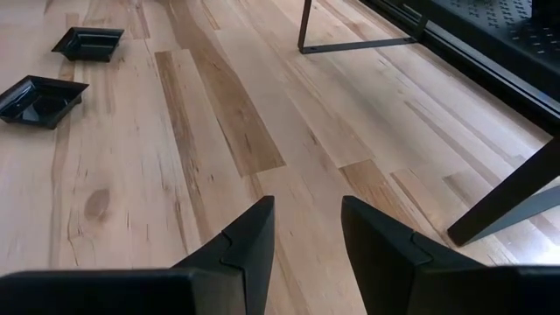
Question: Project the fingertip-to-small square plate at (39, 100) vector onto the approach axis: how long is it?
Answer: The forward distance from the fingertips along the tool axis to the small square plate at (39, 100) is 0.181 m.

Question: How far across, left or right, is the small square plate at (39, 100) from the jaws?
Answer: Relative to the jaws, the side-to-side position of the small square plate at (39, 100) is 0.253 m left.

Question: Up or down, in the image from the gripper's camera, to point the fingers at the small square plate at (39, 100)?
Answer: For the fingers to point right at the small square plate at (39, 100), the wrist-cam view says move up.

